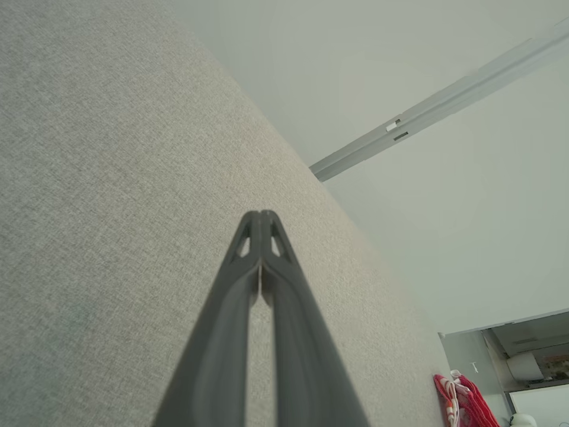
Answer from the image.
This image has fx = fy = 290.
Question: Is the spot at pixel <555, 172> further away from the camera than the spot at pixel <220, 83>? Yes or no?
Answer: yes

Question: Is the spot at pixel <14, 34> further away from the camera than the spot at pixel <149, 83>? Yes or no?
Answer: no

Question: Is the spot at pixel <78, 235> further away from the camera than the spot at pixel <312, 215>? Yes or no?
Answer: no

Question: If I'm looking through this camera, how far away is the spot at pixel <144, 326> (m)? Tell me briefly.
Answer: The depth is 0.158 meters.

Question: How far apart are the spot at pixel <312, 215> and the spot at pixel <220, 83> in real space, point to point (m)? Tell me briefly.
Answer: Looks like 0.205 meters.

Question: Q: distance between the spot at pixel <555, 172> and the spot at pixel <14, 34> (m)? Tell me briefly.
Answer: roughly 1.084 meters

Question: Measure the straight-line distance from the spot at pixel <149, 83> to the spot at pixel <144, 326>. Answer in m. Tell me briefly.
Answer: Roughly 0.199 meters.

